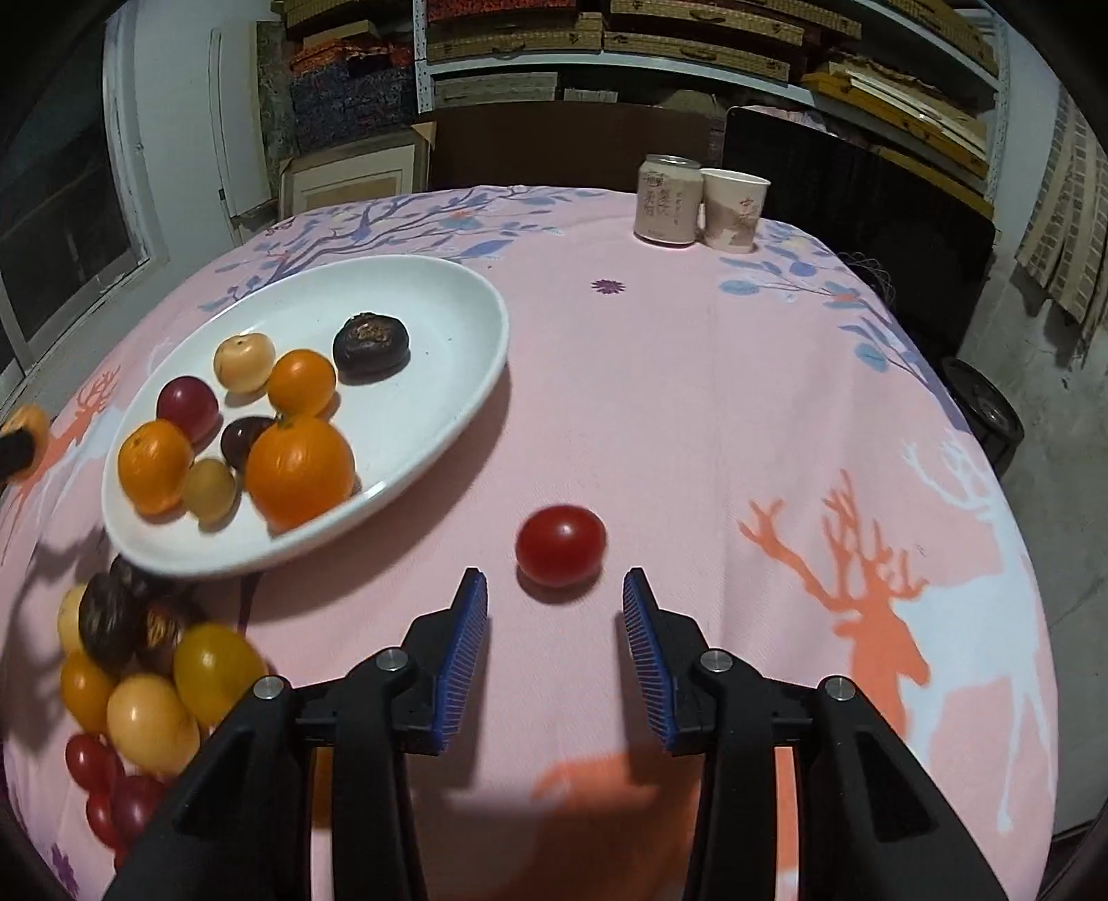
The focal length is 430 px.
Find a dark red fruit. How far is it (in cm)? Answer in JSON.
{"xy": [559, 545], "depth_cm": 12.6}
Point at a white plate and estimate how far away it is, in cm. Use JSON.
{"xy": [398, 423], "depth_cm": 19.0}
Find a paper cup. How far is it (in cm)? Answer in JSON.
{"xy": [733, 195], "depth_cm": 32.3}
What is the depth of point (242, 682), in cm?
9.5
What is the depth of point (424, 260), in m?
0.255
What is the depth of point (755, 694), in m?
0.065
